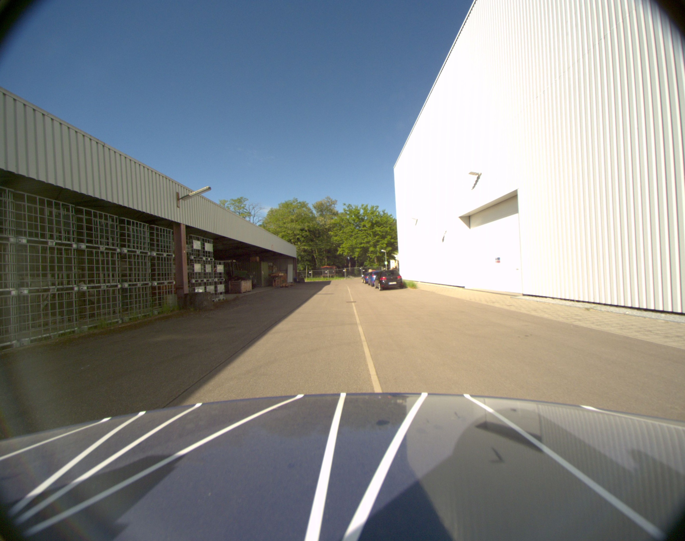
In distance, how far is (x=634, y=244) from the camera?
5852 mm

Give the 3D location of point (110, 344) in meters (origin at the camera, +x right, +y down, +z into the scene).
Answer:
(-5.86, 1.79, 6.05)

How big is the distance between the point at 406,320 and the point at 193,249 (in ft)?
33.9

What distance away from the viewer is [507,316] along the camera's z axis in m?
7.10

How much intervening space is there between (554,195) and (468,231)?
659 centimetres

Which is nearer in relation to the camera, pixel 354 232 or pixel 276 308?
pixel 276 308

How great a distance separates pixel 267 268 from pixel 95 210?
17.1 metres

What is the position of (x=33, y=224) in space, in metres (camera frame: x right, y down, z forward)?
(-7.19, -1.13, 5.57)

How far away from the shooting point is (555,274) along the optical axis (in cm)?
808

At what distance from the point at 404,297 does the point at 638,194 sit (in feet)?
30.3

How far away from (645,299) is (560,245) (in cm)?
263

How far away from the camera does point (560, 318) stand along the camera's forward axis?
21.0ft

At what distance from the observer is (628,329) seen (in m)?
5.12

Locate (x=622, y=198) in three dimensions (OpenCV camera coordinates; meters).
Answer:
(7.01, -1.88, 6.06)

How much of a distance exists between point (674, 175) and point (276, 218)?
45.3m

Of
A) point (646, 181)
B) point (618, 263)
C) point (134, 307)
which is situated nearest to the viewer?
point (646, 181)

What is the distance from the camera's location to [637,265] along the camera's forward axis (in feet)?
19.1

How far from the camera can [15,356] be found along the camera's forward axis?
5166 millimetres

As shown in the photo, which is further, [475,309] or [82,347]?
[475,309]

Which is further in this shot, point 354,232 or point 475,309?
point 354,232

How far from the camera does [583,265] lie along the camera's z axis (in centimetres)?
714

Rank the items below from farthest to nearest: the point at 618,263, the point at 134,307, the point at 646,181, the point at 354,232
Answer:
the point at 354,232 → the point at 134,307 → the point at 618,263 → the point at 646,181

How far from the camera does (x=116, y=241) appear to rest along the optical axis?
25.4 ft
